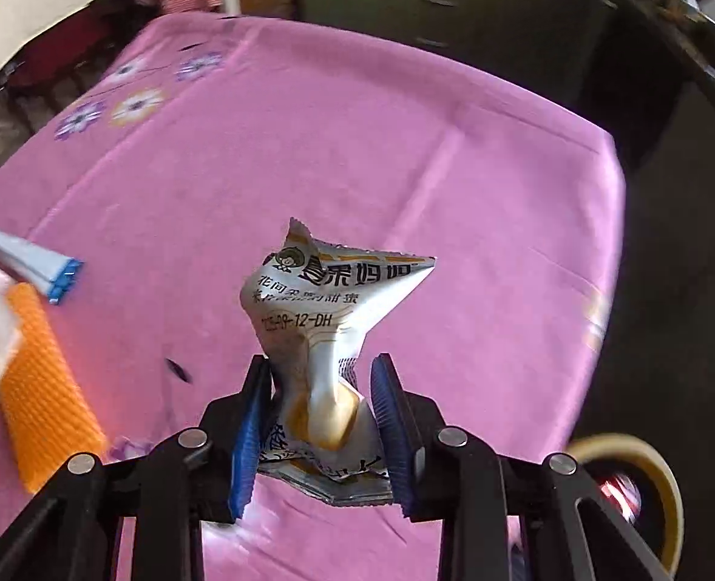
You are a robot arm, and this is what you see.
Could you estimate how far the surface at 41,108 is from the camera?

Approx. 1.267 metres

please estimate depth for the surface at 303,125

Approx. 0.285 metres

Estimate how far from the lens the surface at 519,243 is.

Approx. 0.238 metres

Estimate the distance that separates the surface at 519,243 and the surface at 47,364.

Approx. 0.317 metres

